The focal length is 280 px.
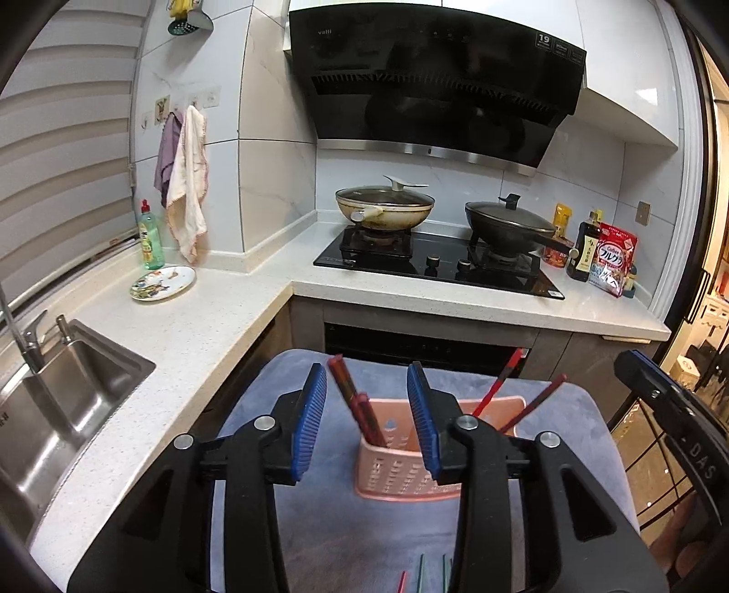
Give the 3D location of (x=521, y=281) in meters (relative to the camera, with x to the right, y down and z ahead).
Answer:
(0.483, -0.046, 0.773)

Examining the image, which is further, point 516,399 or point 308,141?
point 308,141

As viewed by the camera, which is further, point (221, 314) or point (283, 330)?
point (283, 330)

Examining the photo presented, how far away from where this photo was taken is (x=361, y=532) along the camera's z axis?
25.0 centimetres

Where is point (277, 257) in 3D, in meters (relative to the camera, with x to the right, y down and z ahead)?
(-0.268, -0.117, 0.818)

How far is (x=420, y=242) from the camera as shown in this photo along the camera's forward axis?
1.00m

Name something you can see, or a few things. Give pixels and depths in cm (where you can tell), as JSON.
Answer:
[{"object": "white counter", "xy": [182, 337], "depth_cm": 45.4}, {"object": "cereal bag", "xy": [611, 260]}, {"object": "steel sink", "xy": [54, 410]}, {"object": "patterned plate", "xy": [163, 283], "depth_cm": 61.5}, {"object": "pink perforated utensil basket", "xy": [395, 470], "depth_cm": 24.6}, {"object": "blue-grey cloth", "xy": [346, 524], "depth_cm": 25.8}]

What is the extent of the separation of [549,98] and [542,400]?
863mm

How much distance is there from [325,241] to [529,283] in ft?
2.28

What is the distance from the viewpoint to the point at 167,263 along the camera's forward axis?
724 mm

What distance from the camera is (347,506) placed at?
28.2 centimetres

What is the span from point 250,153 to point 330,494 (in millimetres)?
750

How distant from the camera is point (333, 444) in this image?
368 mm

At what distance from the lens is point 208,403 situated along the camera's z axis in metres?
0.39

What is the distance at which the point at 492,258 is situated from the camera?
0.88 metres

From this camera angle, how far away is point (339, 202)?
32.60 inches

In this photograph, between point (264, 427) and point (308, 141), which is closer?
point (264, 427)

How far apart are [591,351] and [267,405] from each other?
2.923 feet
